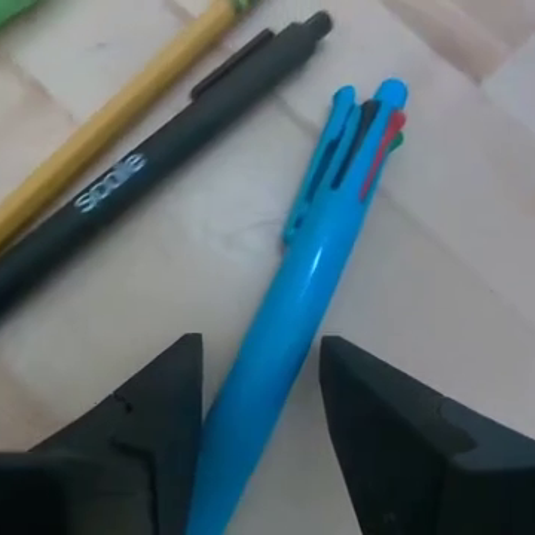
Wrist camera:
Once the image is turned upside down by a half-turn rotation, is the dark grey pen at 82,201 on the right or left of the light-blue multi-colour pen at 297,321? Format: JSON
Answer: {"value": "right"}
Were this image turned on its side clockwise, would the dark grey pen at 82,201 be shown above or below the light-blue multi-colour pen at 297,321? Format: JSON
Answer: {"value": "above"}
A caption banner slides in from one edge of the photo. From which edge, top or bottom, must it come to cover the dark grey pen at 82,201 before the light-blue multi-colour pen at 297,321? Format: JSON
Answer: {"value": "top"}
